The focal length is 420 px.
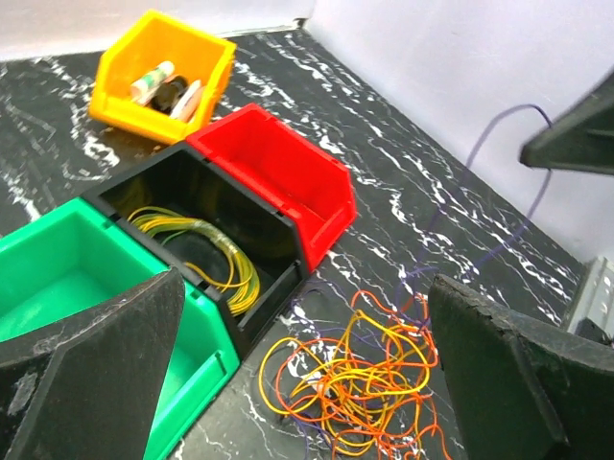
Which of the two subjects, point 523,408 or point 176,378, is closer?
point 523,408

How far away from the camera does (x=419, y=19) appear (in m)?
0.755

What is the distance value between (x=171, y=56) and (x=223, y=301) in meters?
0.416

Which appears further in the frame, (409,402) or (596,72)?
(596,72)

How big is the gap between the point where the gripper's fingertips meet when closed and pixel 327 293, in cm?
31.3

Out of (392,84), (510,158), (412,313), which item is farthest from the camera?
(392,84)

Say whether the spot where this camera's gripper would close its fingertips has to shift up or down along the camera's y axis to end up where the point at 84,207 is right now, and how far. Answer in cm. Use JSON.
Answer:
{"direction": "up", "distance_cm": 3.7}

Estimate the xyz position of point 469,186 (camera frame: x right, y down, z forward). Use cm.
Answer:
(28.1, -7.5, 71.5)

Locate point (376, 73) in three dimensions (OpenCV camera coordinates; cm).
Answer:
(14.3, -32.2, 85.1)

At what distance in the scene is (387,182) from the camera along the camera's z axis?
63.2 centimetres

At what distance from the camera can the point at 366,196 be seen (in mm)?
590

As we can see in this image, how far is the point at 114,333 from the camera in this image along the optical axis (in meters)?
0.099

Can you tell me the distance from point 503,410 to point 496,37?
0.746 meters

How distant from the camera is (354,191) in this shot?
1.933 feet

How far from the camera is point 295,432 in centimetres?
35.1

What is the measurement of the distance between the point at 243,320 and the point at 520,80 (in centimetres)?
62.5

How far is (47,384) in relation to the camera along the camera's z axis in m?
0.074

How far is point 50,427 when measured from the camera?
75mm

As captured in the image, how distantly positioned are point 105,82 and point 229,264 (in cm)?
24.6

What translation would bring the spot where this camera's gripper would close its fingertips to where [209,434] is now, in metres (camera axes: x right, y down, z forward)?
(-0.076, 0.143, 0.176)

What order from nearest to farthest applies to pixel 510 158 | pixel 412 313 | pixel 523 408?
pixel 523 408 < pixel 412 313 < pixel 510 158

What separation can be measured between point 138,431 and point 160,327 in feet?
0.098

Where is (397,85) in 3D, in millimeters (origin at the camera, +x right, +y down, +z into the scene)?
(182, -290, 833)

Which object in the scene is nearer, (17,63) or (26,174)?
(26,174)

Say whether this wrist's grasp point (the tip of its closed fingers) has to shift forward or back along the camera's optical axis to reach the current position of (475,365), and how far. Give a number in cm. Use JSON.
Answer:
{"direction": "back", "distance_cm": 4.1}

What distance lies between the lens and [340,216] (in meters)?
0.478

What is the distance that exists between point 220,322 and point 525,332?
256 millimetres
